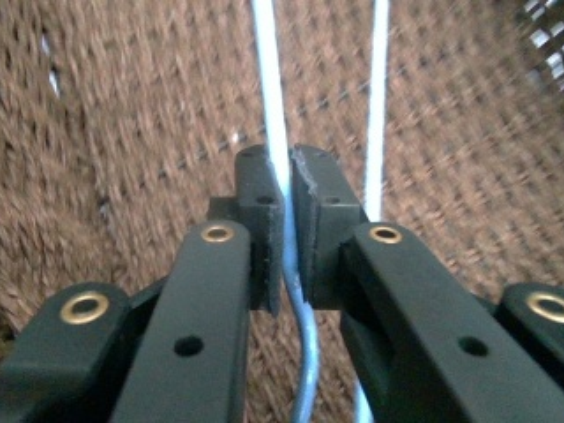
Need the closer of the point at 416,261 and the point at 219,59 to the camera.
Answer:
the point at 416,261
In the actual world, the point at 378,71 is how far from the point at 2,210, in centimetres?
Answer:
~18.7 centimetres
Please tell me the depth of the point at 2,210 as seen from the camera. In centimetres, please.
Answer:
~8.6 centimetres
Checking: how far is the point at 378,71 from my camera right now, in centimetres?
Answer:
~21.0 centimetres
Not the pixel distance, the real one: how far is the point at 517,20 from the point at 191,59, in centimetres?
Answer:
~18.2 centimetres
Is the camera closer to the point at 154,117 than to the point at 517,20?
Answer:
yes
